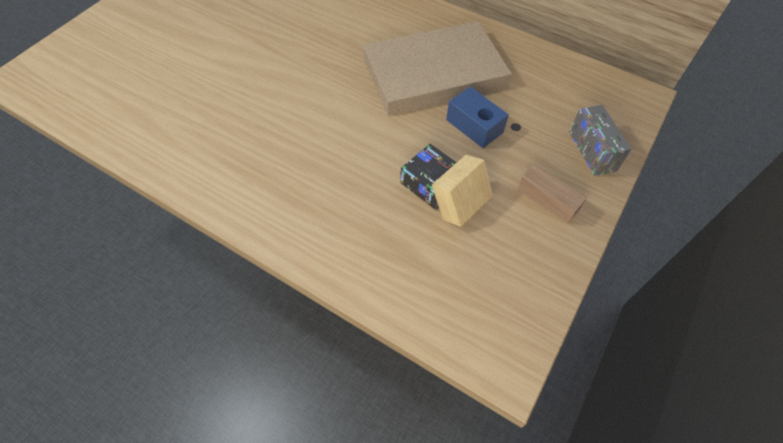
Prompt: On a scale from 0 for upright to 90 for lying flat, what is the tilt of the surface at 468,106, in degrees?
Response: 90

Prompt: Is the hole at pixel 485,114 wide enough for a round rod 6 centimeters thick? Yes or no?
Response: no

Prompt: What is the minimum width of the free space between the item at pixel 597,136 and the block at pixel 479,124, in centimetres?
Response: 12

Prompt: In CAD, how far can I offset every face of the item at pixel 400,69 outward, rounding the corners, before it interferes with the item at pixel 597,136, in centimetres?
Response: 15

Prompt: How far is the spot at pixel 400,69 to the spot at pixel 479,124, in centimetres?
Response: 20

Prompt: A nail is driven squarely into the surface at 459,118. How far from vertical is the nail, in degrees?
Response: 90

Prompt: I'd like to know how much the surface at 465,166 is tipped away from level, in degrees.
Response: 26

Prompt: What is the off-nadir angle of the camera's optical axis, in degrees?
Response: 32

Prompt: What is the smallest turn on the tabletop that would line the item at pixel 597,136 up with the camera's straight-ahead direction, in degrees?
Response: 16

